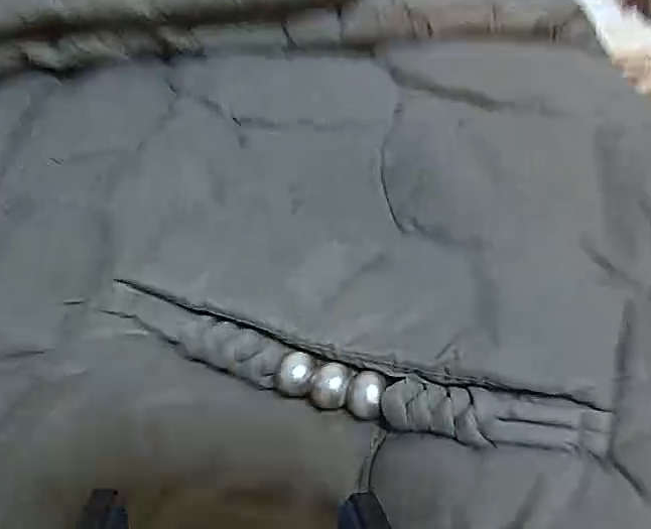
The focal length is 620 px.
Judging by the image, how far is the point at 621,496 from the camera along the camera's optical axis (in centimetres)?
11.4

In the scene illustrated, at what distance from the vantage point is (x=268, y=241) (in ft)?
0.579

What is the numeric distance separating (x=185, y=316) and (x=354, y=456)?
2.29 inches

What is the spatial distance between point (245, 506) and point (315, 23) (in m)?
0.214

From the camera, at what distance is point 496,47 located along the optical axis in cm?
24.4

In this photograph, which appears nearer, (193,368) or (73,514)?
(73,514)

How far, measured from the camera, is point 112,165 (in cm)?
21.5

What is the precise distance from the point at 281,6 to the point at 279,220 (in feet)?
0.430

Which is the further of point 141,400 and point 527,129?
point 527,129

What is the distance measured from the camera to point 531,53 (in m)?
0.237

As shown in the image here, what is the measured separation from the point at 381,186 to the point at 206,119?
0.263ft

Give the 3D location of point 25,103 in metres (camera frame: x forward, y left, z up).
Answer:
(0.261, 0.137, 0.080)

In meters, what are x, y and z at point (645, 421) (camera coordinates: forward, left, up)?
(0.125, -0.074, -0.033)

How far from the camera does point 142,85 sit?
0.258m

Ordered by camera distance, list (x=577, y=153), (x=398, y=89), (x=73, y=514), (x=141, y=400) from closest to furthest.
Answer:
1. (x=73, y=514)
2. (x=141, y=400)
3. (x=577, y=153)
4. (x=398, y=89)

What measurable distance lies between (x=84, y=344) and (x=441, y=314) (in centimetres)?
9.3

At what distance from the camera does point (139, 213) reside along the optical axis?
19.2cm

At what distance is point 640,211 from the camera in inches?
6.46

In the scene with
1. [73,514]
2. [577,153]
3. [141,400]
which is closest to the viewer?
[73,514]

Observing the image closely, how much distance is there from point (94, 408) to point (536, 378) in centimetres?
10.6

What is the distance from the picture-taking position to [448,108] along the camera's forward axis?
0.211 metres

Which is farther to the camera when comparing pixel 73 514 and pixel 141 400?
pixel 141 400

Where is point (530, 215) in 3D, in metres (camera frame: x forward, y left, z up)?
(0.170, -0.059, 0.015)
